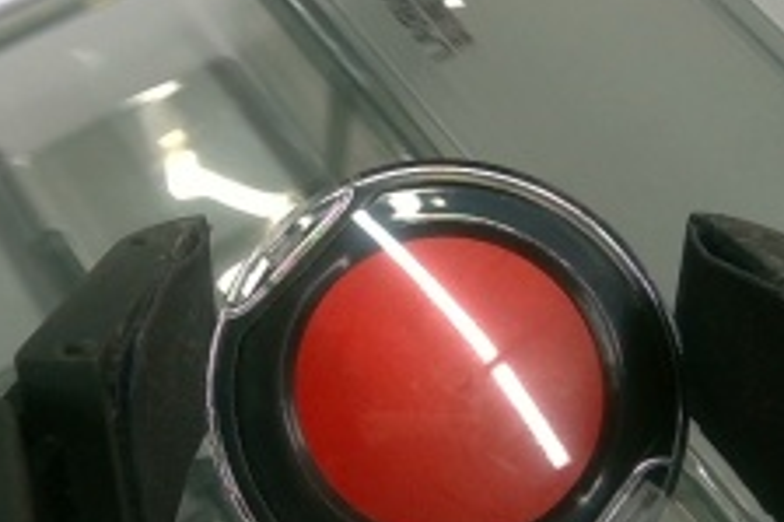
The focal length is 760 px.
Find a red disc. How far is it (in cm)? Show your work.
Location: (446, 366)
Edges: (295, 388), (603, 388)
Size in the image = 603 - 295 = 308 px
True size ~ 3.5 cm
Distance = focal length * true size / size in the image = 760 * 3.5 / 308 = 8.6 cm
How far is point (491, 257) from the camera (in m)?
0.090
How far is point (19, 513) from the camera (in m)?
0.057
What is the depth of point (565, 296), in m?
0.089
